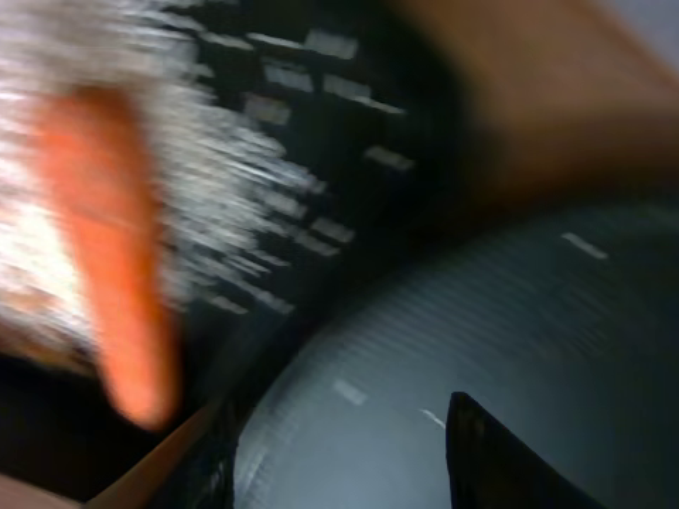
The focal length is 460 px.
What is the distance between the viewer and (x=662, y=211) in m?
0.190

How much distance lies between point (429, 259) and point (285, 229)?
5.9cm

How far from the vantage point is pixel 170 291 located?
17.5cm

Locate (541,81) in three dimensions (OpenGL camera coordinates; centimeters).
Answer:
(7.5, 6.4, -16.9)

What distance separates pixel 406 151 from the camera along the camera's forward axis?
16.9 centimetres

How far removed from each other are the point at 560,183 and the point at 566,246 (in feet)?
0.089

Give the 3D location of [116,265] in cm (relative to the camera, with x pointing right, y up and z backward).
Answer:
(-6.7, -0.3, -13.9)

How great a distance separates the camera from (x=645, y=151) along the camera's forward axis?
0.184 meters

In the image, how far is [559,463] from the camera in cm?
23.4

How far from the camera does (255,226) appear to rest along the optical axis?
0.170m

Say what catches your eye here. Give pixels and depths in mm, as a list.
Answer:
- orange carrot [111, 242]: 134 mm

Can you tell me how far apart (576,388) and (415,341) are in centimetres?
8.9

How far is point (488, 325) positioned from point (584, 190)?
6.9 cm

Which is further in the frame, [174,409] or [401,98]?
[174,409]

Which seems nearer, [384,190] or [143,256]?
[143,256]

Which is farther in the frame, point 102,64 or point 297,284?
point 297,284

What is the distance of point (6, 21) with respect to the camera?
0.134 m

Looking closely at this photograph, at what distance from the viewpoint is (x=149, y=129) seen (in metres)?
0.150
